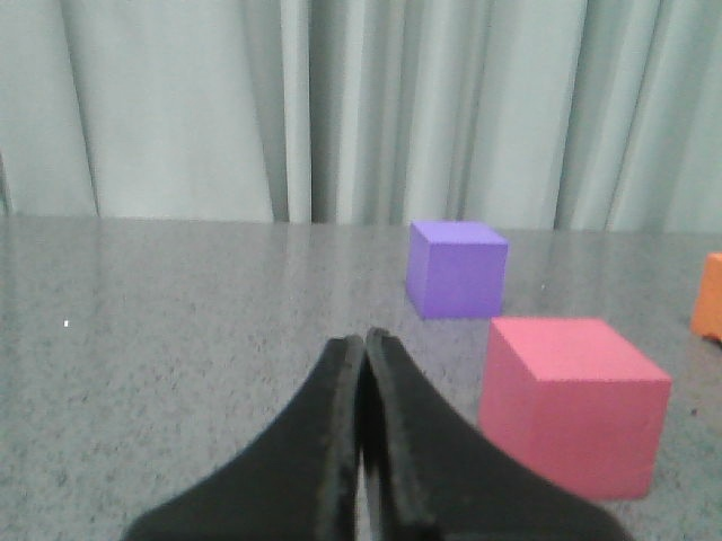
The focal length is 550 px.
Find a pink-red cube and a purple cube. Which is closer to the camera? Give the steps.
Pink-red cube: pixel (572, 402), depth ≈ 23.1 cm
Purple cube: pixel (457, 258), depth ≈ 40.7 cm
Depths: 23.1 < 40.7
Closer: pink-red cube
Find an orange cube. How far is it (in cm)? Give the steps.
Position in the image: (705, 326)
Edges: (706, 258), (706, 337)
Size in pixels = 337 - 258 = 79 px
True size ≈ 5.8 cm
Depth = focal length · true size / size in pixels = 550 · 5.8 / 79 = 40.4 cm
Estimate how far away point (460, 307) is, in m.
0.419
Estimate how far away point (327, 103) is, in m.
0.655
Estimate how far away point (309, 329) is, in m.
0.390
